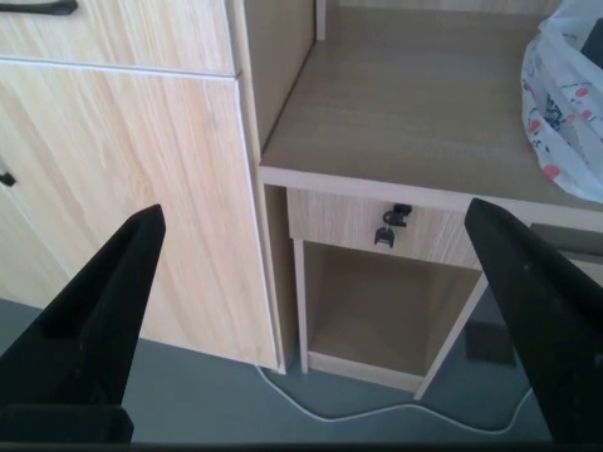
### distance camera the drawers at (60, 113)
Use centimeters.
Looks like 48.3 centimeters.

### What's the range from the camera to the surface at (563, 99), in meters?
It's about 0.464 meters away.

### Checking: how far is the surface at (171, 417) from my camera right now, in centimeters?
Roughly 91.0 centimeters.

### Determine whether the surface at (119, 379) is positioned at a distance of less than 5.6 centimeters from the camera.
no

